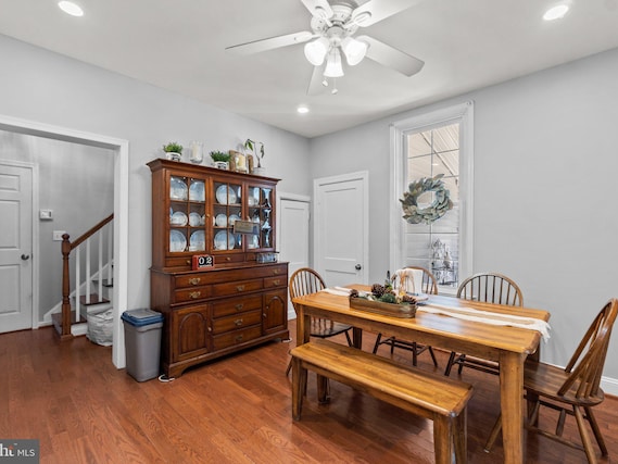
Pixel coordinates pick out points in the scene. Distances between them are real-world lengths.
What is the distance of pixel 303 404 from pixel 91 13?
10.5ft

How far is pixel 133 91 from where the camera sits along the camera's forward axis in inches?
121

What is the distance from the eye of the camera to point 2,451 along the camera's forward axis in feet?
6.10

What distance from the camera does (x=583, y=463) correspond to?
178 centimetres

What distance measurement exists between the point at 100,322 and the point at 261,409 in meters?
2.45

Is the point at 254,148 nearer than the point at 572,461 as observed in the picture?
No

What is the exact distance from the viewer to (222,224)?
11.4ft

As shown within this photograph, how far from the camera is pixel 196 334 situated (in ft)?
9.75

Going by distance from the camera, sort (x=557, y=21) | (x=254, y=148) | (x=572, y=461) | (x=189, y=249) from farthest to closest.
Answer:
1. (x=254, y=148)
2. (x=189, y=249)
3. (x=557, y=21)
4. (x=572, y=461)

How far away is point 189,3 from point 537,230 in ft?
11.1

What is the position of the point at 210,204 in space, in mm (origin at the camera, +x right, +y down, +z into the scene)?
(-1047, -288, 3316)

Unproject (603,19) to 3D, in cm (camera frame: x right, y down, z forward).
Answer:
(207, -150, 217)

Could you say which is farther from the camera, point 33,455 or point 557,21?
point 557,21

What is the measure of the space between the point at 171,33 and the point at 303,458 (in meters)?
3.06

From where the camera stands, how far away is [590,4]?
2032 millimetres

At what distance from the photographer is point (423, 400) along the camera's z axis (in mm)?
1568

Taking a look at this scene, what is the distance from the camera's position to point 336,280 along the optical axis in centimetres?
454

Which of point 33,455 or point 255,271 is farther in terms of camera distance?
point 255,271

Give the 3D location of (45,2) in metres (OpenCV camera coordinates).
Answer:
(-1.75, -1.52, 2.08)

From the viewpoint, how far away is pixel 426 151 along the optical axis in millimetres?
3757

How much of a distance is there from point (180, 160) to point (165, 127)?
416 mm

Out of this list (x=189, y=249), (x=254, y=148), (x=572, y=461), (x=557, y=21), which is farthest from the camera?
(x=254, y=148)

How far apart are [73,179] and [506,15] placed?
538 cm
